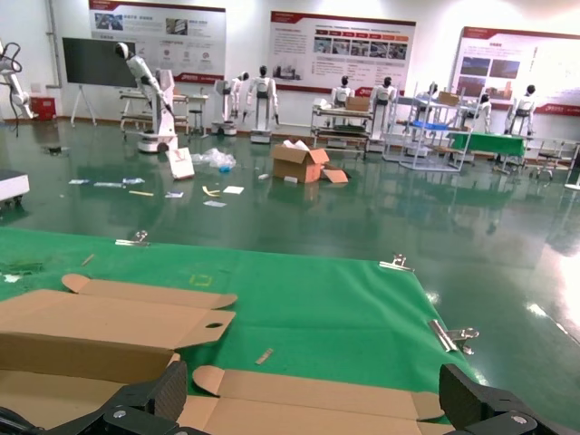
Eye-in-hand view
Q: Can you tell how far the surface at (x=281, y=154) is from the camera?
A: 14.6 feet
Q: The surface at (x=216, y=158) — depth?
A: 16.3 feet
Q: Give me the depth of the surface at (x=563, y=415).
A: 4.8 feet
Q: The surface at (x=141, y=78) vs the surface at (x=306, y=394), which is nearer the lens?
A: The surface at (x=306, y=394)
